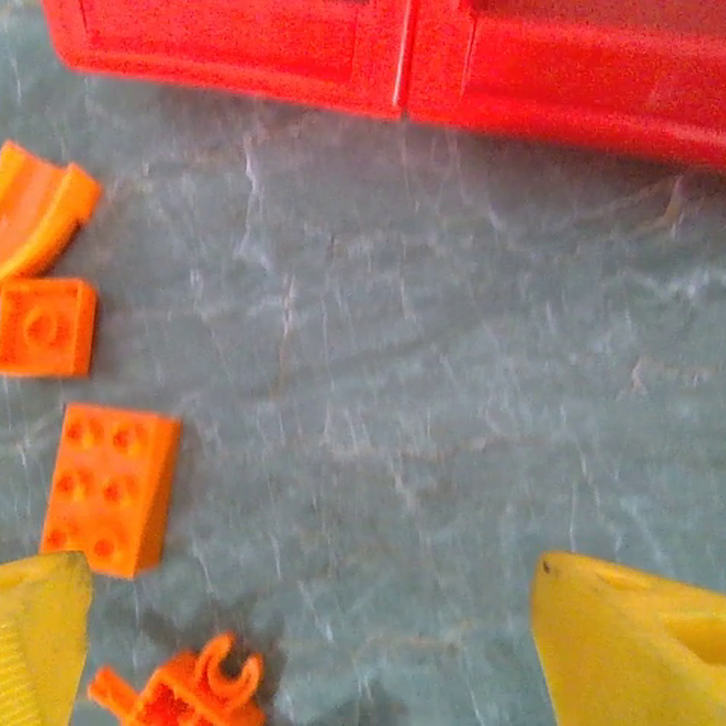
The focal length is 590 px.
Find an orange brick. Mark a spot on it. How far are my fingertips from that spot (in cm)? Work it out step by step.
Where the fingertips would meet: pixel (312, 580), depth ≈ 9.3 cm
Orange brick: pixel (111, 487), depth ≈ 17.7 cm
Ahead = object depth - fingertip depth = 17.7 - 9.3 = 8.4 cm
Right of the fingertips ≈ -6.0 cm
Down from the fingertips ≈ 0.4 cm
Straight-line distance = √(ahead² + right² + down²) = √(8.4² + (-6.0)² + 0.4²) = 10.3 cm
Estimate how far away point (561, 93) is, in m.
0.153
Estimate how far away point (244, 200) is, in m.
0.207
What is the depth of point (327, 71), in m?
0.171
